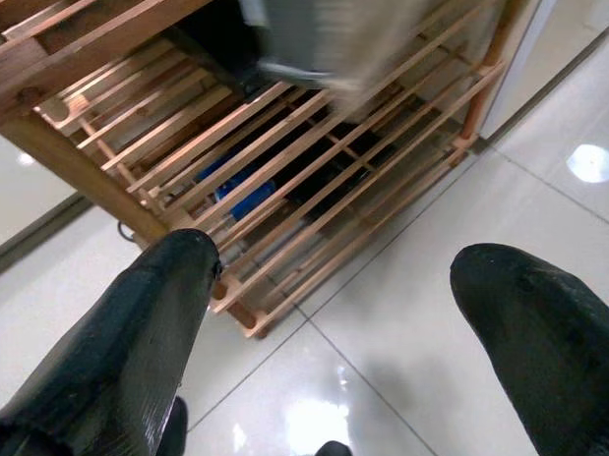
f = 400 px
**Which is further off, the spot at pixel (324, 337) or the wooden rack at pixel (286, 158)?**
The spot at pixel (324, 337).

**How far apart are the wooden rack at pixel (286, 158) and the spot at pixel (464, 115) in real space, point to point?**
47.9 cm.

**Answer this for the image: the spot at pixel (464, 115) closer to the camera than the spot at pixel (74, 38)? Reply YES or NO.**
NO.

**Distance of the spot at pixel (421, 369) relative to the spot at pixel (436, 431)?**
9.6 cm.

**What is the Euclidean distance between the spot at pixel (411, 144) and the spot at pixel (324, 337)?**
37.0 cm.

